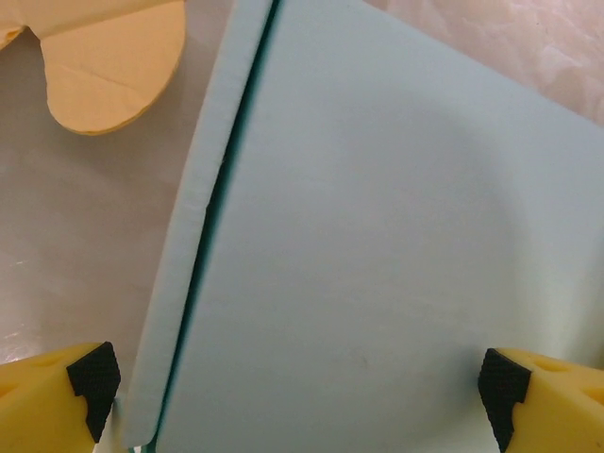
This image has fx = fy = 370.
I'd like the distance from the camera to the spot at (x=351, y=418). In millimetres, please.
90 millimetres
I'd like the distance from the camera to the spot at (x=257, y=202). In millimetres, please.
76 millimetres
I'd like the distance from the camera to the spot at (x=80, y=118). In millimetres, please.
83 millimetres
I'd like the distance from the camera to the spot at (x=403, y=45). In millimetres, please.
87 millimetres
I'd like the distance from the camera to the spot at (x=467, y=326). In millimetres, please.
98 millimetres
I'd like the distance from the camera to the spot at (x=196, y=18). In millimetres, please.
108 millimetres
